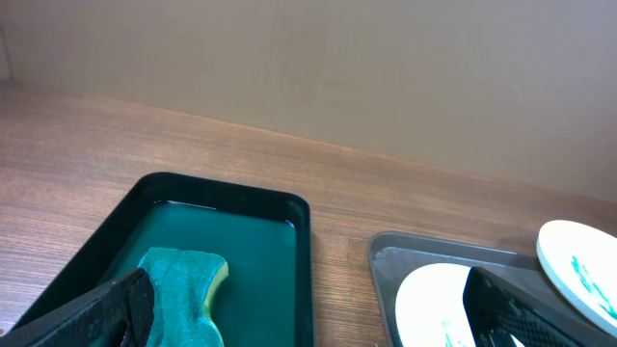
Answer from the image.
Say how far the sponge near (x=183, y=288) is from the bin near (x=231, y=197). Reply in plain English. 0.133 m or so.
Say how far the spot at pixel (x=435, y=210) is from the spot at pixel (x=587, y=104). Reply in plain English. 0.382 m or so.
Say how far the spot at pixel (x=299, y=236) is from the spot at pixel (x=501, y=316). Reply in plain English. 0.282 m or so.
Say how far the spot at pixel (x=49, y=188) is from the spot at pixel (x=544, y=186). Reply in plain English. 0.863 m or so.
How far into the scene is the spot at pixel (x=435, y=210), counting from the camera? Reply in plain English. Its depth is about 0.486 m.
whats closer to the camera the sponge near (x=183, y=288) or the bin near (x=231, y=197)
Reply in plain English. The sponge is closer.
